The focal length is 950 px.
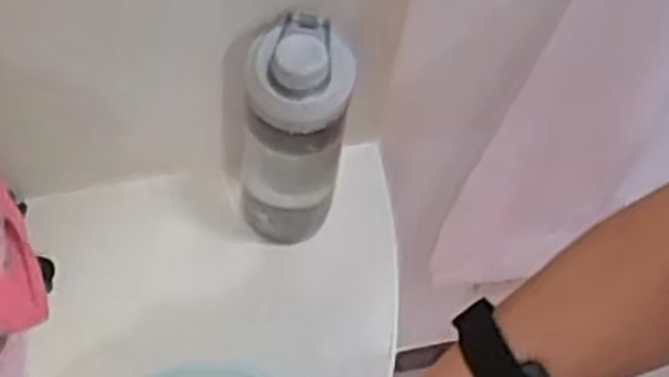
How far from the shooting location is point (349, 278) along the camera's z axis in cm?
72.5

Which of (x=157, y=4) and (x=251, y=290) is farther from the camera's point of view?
(x=251, y=290)

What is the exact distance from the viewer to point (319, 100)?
595mm

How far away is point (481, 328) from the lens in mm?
484

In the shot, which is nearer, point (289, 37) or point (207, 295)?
point (289, 37)

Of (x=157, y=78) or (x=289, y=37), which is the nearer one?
(x=289, y=37)

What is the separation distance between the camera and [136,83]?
2.252 ft

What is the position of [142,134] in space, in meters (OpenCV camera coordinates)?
(-0.148, -0.041, 0.726)

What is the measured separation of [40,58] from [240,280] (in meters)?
0.224

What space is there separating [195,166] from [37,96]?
152mm

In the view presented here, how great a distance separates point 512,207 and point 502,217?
0.018 m

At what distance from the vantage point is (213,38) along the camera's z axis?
0.681m

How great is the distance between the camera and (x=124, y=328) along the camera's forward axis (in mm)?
707

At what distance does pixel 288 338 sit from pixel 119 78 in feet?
0.753

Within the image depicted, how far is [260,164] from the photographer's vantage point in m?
0.720

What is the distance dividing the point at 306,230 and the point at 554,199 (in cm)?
38.2

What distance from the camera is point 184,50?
680 mm

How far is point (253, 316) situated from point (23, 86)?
23.9 cm

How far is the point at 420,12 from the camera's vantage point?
0.726 metres

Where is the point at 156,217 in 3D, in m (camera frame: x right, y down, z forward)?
(-0.138, 0.022, 0.729)

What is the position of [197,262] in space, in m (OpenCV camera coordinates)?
(-0.105, 0.057, 0.728)
